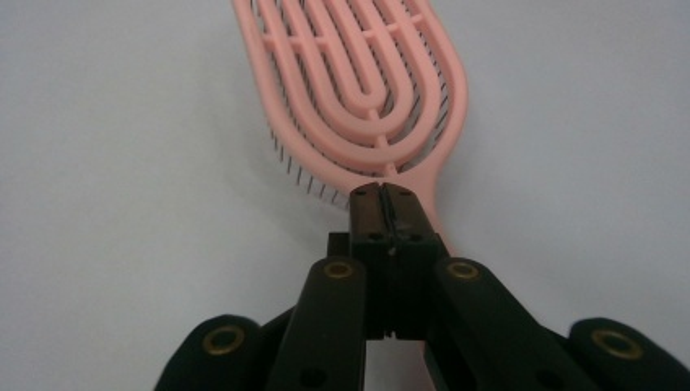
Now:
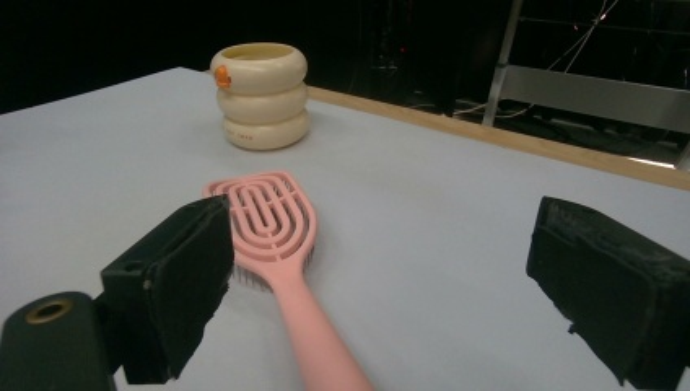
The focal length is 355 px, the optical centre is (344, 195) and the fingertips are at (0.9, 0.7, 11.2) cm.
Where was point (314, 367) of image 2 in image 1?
out of view
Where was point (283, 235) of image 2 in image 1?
[401, 118]
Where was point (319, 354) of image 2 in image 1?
out of view
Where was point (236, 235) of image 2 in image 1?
[307, 106]
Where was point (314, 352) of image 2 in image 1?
out of view
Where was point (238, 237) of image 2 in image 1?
[310, 110]
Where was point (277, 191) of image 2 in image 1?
[381, 8]
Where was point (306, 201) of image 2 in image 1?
[447, 45]
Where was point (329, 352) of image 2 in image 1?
out of view
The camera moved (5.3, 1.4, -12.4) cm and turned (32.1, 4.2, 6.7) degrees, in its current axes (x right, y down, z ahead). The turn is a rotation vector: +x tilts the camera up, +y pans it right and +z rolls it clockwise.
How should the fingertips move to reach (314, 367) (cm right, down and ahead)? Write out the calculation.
Same point in image 1: out of view, so can't triangulate
Estimated depth ≈ 17.0 cm
Right of the camera = (x − centre x) × depth / focal length = (314 − 344) × 17.0 / 355 = -1.4 cm
Down from the camera = (y − centre y) × depth / focal length = (367 − 195) × 17.0 / 355 = 8.2 cm
From the fingertips = (right, down, depth) − fingertips = (-1.4, 8.2, 17.0) − (0.9, 0.7, 11.2) = (-2.3, 7.5, 5.8) cm
Between the fingers? no
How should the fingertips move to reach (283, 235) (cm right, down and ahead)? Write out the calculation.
Same point in image 1: (401, 118)
Lens distortion: small
With the camera's turn undone = (401, 118) rotated by (-32.1, -4.2, -6.7) degrees = (378, 318)
Shift in x = 378 − 283 = 95 px
Pixels from centre = 378 − 344 = 34 px
Depth = (focal length × move right − pixels from centre × move ahead) / shift = (355 × 5.3 − 34 × (-12.4)) / 95 = (1881.5 − (-421.6)) / 95 = 2303.1 / 95 = 24.2 cm
Right of the camera = (x − centre x) × depth / focal length = (283 − 344) × 24.2 / 355 = -4.2 cm
Down from the camera = (y − centre y) × depth / focal length = (235 − 195) × 24.2 / 355 = 2.7 cm
From the fingertips = (right, down, depth) − fingertips = (-4.2, 2.7, 24.2) − (0.9, 0.7, 11.2) = (-5.1, 2.0, 13.0) cm
Between the fingers? no
